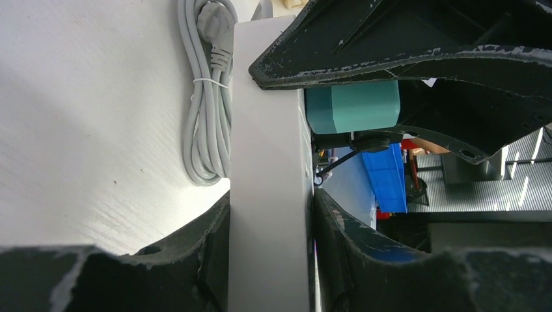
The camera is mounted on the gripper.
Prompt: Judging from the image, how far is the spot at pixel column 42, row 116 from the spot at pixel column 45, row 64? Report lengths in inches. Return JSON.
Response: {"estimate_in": 1.1}

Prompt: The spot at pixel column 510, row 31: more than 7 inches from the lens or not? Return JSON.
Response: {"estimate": false}

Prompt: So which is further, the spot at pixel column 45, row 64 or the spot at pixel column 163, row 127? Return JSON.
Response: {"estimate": "spot at pixel column 163, row 127"}

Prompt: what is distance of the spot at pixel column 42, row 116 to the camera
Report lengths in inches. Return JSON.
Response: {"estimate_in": 5.8}

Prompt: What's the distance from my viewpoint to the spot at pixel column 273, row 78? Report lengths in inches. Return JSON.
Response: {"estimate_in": 4.7}

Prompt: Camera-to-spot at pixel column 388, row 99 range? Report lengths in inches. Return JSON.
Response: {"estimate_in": 5.2}

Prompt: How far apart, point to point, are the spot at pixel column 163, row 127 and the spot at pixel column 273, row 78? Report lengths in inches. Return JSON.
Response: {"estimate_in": 5.1}

